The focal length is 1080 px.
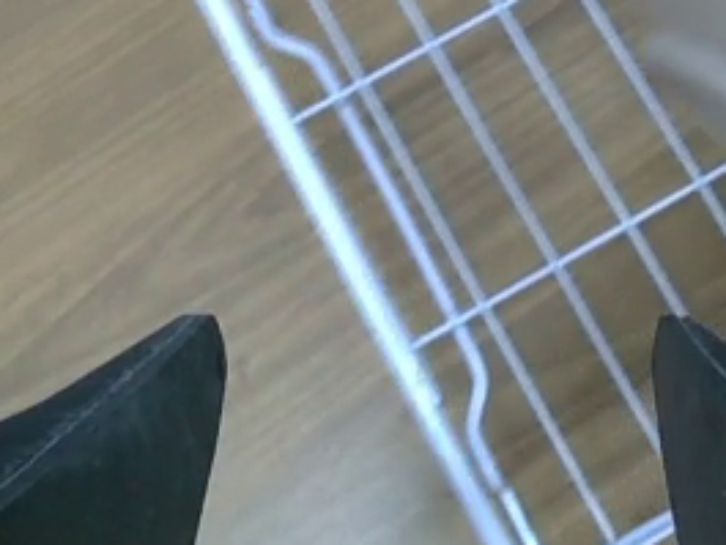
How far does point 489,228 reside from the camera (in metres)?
0.39

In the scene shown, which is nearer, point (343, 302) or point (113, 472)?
point (113, 472)

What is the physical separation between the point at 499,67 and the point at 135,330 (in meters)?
0.17

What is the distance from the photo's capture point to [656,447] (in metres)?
0.37

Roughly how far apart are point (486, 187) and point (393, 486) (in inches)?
4.39

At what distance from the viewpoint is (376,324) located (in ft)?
0.81

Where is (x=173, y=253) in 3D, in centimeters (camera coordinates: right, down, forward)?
(-6.9, -0.8, 40.6)

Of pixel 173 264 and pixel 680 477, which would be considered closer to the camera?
pixel 680 477

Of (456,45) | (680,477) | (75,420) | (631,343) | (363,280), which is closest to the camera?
(75,420)

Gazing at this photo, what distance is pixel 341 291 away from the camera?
0.39 m

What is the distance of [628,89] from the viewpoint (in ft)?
1.28

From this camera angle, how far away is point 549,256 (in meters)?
0.38

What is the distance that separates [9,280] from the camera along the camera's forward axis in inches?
16.28

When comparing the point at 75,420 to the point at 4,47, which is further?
the point at 4,47

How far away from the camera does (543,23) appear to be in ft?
1.30

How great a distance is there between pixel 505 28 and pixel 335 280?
0.11 metres

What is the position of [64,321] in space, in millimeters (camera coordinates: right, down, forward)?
(-108, 17, 408)

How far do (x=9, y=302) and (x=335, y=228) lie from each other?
0.662 ft

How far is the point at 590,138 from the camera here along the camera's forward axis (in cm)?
38.8

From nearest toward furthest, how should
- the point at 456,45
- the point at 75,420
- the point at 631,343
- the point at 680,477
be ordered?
the point at 75,420, the point at 680,477, the point at 631,343, the point at 456,45

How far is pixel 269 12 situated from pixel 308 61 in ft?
0.08

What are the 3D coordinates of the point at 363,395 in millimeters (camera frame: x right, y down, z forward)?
(1, 43, 388)

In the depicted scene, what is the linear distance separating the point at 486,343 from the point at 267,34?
14.4cm
